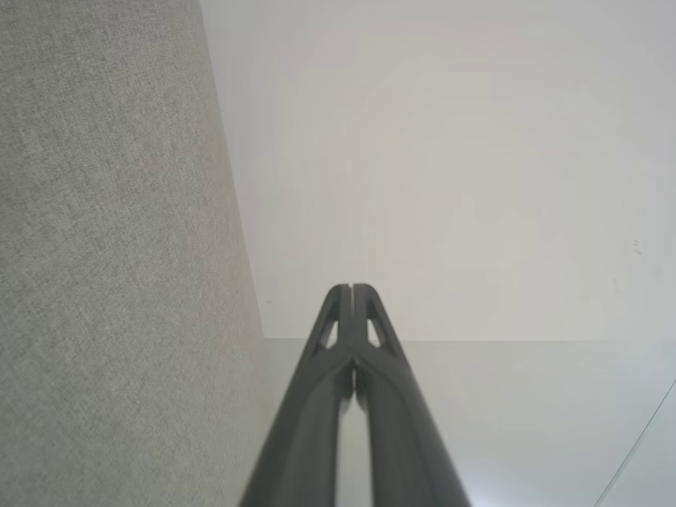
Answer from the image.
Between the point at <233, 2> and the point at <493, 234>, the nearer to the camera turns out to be the point at <233, 2>.
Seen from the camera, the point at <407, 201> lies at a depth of 556 millimeters.
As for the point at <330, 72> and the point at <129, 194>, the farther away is the point at <330, 72>.
